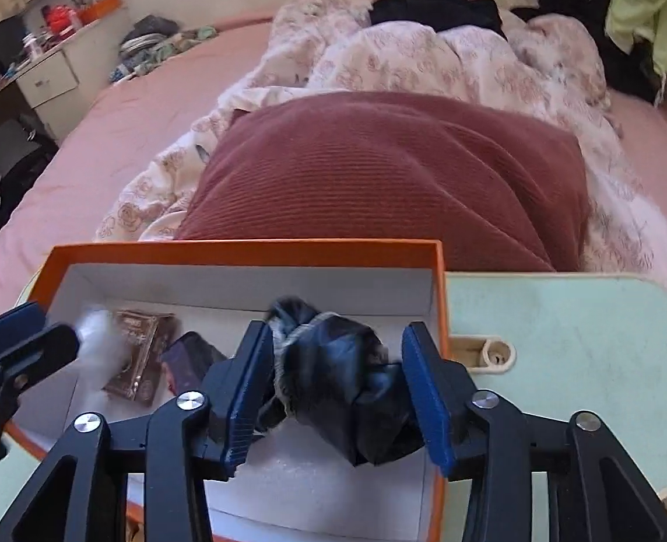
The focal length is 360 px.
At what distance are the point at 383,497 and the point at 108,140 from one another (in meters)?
1.028

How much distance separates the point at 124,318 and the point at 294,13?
3.021ft

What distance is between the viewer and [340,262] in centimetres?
15.8

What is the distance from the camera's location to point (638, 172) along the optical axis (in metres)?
0.438

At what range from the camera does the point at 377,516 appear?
0.139 metres

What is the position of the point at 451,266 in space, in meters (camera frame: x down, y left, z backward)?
(-0.002, -0.071, -0.209)

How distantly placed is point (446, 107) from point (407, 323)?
7.34 inches

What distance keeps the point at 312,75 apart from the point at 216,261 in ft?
1.424

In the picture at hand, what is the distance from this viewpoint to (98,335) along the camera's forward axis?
175mm

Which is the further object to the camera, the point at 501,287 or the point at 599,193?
the point at 599,193

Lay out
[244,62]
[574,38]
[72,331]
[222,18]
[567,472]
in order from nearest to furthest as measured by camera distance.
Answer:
[567,472] < [72,331] < [574,38] < [244,62] < [222,18]

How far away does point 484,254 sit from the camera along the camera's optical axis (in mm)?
203

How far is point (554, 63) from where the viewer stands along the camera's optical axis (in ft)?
1.575

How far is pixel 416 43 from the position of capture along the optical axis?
42.1 cm

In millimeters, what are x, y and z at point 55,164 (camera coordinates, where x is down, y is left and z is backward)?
(-301, 844, -814)

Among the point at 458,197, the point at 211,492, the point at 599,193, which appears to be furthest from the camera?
the point at 599,193

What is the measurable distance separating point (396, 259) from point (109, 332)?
0.542ft

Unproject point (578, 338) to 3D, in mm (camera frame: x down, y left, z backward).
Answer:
(41, -137, -167)

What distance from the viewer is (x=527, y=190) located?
0.223 metres

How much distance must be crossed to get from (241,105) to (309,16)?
595 millimetres

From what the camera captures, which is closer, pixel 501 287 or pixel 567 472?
pixel 567 472

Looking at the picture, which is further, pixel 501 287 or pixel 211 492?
pixel 501 287

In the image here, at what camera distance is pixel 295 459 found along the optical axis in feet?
0.526
